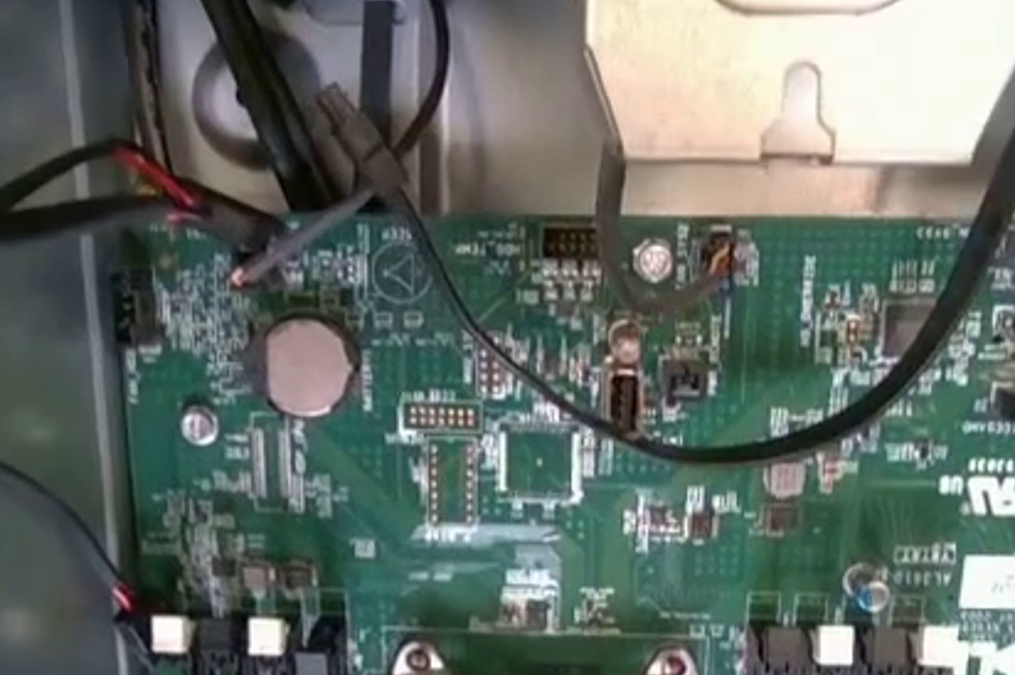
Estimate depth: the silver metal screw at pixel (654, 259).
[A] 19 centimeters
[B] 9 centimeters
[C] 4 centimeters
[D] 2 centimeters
A
